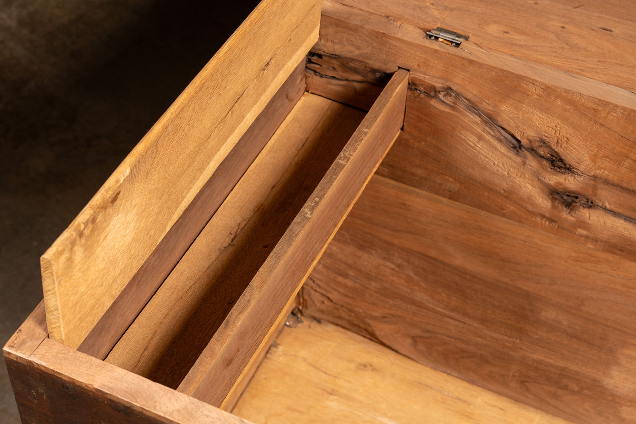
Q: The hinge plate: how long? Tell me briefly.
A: close to 1.8 inches
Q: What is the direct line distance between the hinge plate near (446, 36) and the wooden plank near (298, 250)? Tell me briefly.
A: Looks like 12.4 inches.
